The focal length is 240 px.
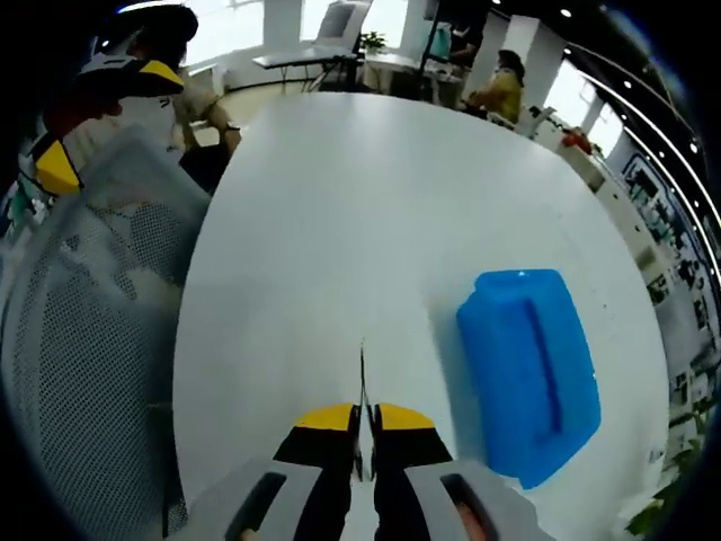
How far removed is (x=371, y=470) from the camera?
0.433ft

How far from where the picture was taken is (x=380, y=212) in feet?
0.823

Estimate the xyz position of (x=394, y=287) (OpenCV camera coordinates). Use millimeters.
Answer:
(27, 1, 206)

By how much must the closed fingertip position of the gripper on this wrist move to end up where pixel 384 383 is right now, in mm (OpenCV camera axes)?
(12, 9, 39)

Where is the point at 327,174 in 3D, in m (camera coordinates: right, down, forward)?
(-0.046, -0.143, 0.275)

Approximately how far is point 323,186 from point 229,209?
0.114 meters

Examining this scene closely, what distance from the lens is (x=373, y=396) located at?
0.524 feet

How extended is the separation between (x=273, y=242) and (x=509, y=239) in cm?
28.4

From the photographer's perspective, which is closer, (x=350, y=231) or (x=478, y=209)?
(x=350, y=231)

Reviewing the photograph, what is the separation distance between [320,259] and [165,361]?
174 millimetres

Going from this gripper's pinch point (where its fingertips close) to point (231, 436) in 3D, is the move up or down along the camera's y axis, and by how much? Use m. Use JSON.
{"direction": "down", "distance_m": 0.046}

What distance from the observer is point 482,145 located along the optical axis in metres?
0.423

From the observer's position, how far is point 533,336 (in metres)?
0.197

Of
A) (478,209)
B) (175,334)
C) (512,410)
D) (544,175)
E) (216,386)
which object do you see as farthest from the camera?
(544,175)

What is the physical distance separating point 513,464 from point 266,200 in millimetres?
337

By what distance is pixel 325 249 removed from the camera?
0.216m

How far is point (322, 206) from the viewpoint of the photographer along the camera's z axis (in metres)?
0.244

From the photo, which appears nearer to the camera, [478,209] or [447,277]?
[447,277]

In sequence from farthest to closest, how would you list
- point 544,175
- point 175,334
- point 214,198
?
point 544,175 > point 214,198 > point 175,334

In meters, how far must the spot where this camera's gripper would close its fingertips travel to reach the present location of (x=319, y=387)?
0.049

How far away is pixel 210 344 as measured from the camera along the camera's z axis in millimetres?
158

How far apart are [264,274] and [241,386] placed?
0.315ft

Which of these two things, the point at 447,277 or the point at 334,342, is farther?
the point at 447,277

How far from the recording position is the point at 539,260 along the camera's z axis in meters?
0.259

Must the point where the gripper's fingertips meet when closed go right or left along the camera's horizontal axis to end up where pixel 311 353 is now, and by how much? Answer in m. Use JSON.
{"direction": "left", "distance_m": 0.042}

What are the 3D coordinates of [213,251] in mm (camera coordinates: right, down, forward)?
(-147, -34, 199)

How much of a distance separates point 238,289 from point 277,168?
183 millimetres
